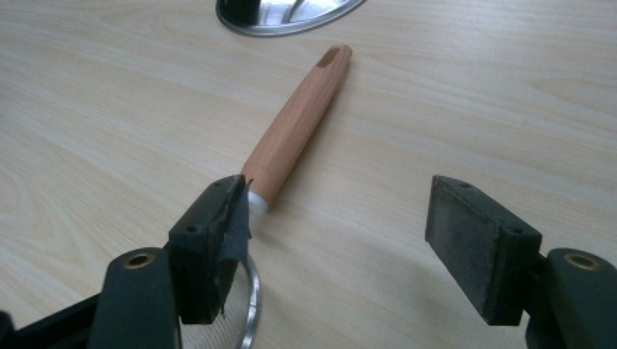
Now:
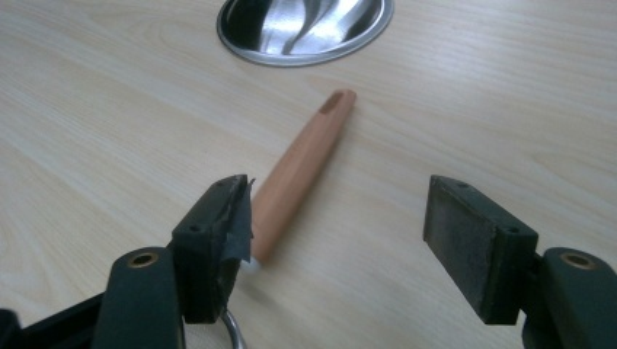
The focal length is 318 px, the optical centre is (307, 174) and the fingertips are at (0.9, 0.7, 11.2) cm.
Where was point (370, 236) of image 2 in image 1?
[370, 175]
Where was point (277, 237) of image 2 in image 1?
[280, 185]
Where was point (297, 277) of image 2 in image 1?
[301, 218]
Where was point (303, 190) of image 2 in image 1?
[303, 141]
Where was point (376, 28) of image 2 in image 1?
out of view
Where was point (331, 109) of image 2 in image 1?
[328, 63]
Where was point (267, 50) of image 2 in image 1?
[265, 22]
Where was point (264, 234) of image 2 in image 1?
[267, 183]
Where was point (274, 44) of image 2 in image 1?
[272, 16]
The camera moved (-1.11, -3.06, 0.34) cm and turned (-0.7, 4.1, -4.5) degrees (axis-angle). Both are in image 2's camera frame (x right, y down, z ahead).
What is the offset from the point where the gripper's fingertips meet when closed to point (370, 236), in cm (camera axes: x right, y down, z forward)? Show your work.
Match in image 1: (370, 175)
Lens distortion: small
Corrected for the turn = (370, 175) rotated by (0.7, -4.1, 4.5) degrees = (347, 175)
Disparity in y = 175 − 236 = -61 px
Pixels from centre = 175 − 174 = 1 px
Depth = (focal length × move down − pixels from centre × move ahead) / disparity = (318 × (-3.06) − 1 × 0.34) / (-61) = (-973.08 − 0.34) / (-61) = -973.42 / (-61) = 16.0 cm
Right of the camera = (x − centre x) × depth / focal length = (370 − 307) × 16.0 / 318 = 3.2 cm
Down from the camera = (y − centre y) × depth / focal length = (236 − 174) × 16.0 / 318 = 3.1 cm
From the fingertips = (right, down, depth) − fingertips = (3.2, 3.1, 16.0) − (0.9, 0.7, 11.2) = (2.3, 2.4, 4.8) cm
Between the fingers? no
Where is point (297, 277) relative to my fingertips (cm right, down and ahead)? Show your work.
Match in image 1: (301, 218)
Lens distortion: small
Corrected for the turn = (301, 218) rotated by (0.7, -4.1, 4.5) degrees = (275, 213)
Disparity in y = 213 − 277 = -64 px
Pixels from centre = 213 − 174 = 39 px
Depth = (focal length × move down − pixels from centre × move ahead) / disparity = (318 × (-3.06) − 39 × 0.34) / (-64) = (-973.08 − 13.26) / (-64) = -986.34 / (-64) = 15.4 cm
Right of the camera = (x − centre x) × depth / focal length = (297 − 307) × 15.4 / 318 = -0.5 cm
Down from the camera = (y − centre y) × depth / focal length = (277 − 174) × 15.4 / 318 = 5.0 cm
From the fingertips = (right, down, depth) − fingertips = (-0.5, 5.0, 15.4) − (0.9, 0.7, 11.2) = (-1.4, 4.3, 4.2) cm
Between the fingers? no
